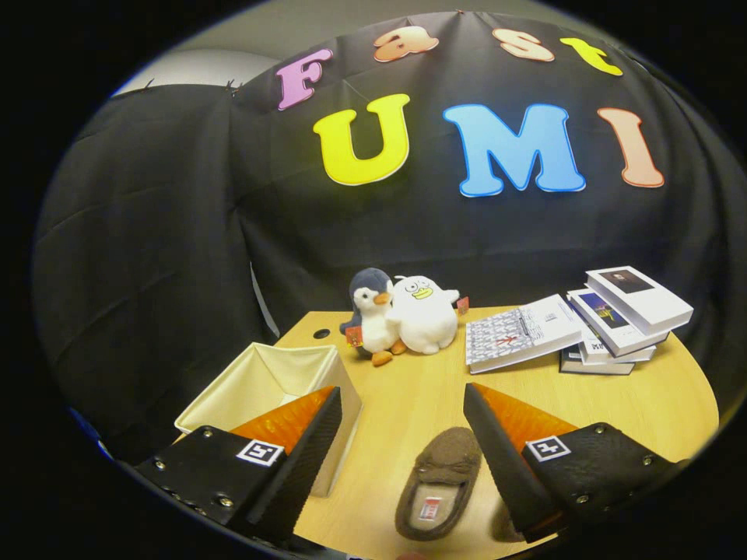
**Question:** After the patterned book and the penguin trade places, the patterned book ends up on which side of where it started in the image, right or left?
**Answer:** left

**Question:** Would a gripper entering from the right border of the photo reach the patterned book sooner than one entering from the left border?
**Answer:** yes

